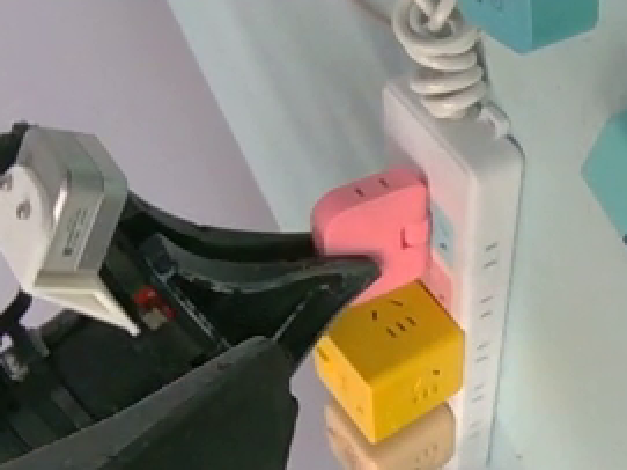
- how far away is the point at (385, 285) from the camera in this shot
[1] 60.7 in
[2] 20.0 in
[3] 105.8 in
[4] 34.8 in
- 2
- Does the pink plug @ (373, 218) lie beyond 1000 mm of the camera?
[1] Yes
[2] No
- 2
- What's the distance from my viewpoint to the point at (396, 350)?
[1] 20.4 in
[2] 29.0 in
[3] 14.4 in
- 1
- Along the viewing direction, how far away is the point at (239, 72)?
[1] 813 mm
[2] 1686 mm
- 1
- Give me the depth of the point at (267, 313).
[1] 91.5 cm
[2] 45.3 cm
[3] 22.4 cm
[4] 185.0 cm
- 2
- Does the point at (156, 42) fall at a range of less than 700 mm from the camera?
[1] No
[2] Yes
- 1
